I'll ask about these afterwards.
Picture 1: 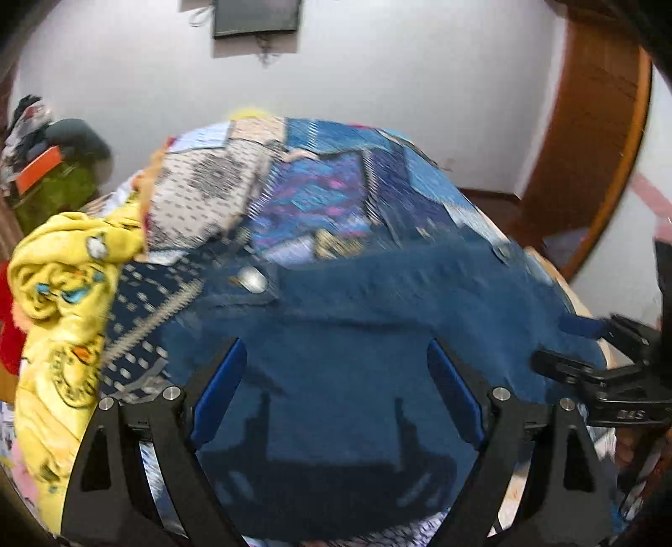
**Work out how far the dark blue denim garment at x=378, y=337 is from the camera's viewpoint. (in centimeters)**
20.5 centimeters

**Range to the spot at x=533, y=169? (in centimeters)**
157.1 centimeters

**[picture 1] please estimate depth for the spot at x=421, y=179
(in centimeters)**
57.0 centimeters

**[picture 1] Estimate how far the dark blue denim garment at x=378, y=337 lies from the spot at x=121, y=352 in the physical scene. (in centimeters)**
26.8 centimeters

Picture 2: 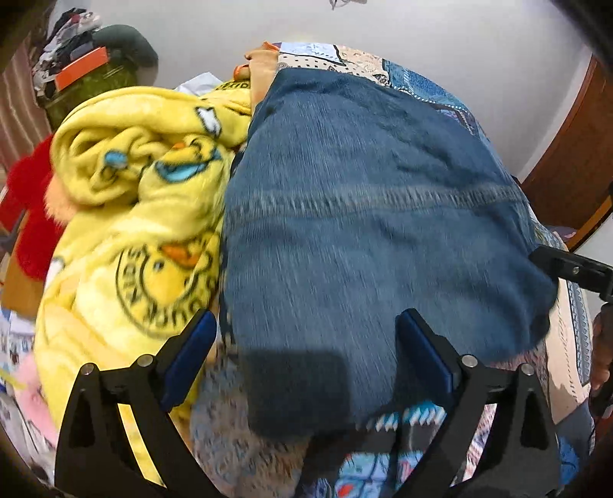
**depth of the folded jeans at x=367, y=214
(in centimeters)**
12.3 centimeters

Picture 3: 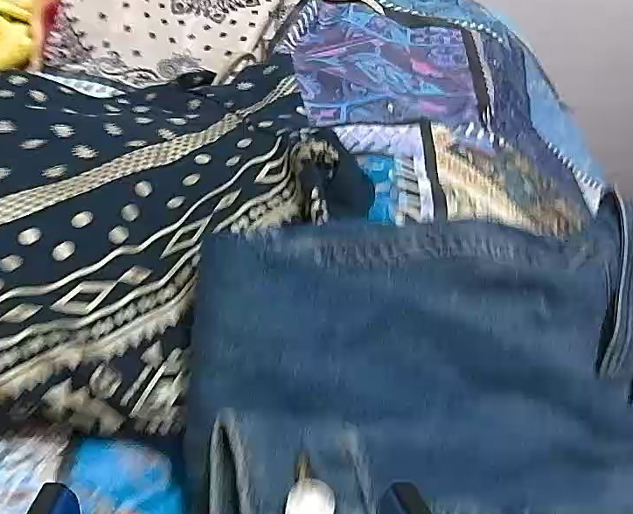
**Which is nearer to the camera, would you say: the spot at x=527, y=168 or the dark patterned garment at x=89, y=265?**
the dark patterned garment at x=89, y=265

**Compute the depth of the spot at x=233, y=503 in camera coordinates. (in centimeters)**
16.5 centimeters

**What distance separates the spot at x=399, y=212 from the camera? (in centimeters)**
28.5 centimeters

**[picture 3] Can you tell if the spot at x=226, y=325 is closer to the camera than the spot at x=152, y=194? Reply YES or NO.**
YES

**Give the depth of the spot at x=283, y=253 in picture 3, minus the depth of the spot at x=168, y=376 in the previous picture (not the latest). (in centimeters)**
16.7 centimeters

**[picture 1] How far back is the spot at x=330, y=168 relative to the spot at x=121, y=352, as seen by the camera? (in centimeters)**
28.7 centimeters

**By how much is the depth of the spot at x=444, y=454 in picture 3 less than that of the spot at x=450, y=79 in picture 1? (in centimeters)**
90.6 centimeters

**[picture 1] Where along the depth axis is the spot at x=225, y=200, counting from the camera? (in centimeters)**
40.6 centimeters

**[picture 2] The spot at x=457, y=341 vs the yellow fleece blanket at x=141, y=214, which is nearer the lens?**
the spot at x=457, y=341

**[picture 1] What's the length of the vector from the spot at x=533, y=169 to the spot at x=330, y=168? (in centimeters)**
209.8 centimeters

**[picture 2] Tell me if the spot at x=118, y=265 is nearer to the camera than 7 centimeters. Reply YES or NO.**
NO

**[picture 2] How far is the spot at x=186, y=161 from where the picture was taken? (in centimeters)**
18.8 centimeters

